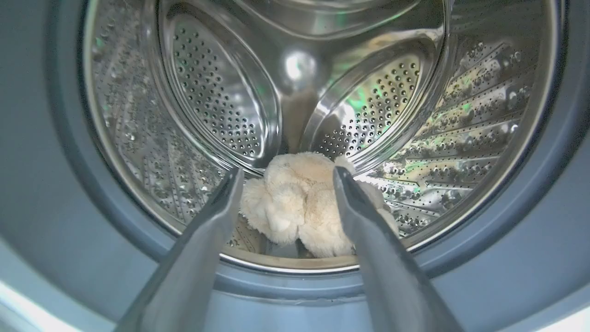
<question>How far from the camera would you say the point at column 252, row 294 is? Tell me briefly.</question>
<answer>Maybe 21.5 centimeters.</answer>
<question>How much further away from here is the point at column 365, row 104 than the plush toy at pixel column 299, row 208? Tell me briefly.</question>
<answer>Roughly 12.3 centimeters.</answer>
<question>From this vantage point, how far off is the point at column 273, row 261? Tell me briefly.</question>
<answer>24.2 centimeters.</answer>
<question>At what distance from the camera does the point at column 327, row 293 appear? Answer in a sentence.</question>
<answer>I'd estimate 21.9 centimeters.</answer>
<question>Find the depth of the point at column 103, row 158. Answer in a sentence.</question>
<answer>It's 16.0 centimeters away.</answer>
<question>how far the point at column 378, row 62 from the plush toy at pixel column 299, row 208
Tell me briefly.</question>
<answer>Close to 31.6 centimeters.</answer>
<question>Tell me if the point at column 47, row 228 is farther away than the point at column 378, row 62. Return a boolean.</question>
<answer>false</answer>
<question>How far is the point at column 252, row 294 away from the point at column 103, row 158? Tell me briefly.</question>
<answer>About 17.3 centimeters.</answer>
